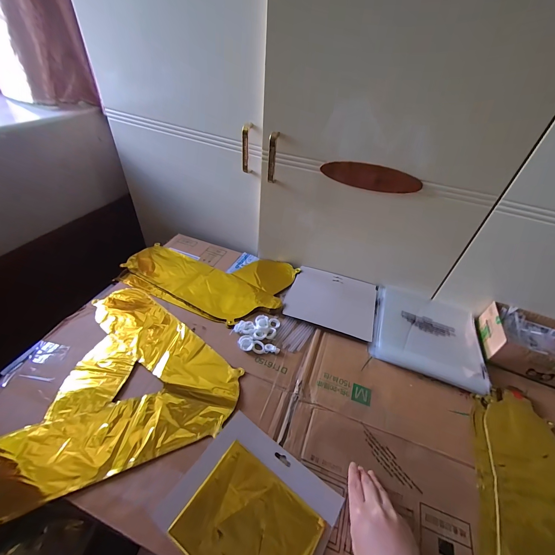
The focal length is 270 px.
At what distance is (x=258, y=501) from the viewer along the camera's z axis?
1.176 feet

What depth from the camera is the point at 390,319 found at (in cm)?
61.4

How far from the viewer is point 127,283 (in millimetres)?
654

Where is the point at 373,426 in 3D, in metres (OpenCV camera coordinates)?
(0.160, 0.248, 0.454)

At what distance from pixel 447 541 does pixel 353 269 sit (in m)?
0.522

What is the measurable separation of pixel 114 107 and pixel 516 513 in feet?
4.073

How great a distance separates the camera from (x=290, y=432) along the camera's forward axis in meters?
0.441

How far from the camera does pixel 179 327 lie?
1.838 feet

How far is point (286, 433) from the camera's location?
1.438 ft

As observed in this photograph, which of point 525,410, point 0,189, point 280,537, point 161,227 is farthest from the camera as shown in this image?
point 161,227

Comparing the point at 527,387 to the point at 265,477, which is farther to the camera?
the point at 527,387

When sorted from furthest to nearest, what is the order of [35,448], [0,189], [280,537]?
1. [0,189]
2. [35,448]
3. [280,537]

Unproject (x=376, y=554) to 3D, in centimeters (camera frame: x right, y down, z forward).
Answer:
(10.7, 30.0, 29.6)

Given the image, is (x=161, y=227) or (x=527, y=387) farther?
(x=161, y=227)

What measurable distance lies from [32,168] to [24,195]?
0.079 meters

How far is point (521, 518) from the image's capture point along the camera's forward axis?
1.230ft

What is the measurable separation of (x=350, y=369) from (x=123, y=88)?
3.279 feet

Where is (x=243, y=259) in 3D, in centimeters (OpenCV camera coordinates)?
(-9.5, -5.1, 75.8)

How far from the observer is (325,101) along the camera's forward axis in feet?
2.187

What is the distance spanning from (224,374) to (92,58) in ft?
2.896

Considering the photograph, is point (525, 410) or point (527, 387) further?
point (527, 387)

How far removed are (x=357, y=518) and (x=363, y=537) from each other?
0.017 m

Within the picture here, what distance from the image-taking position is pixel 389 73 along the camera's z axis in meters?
0.625
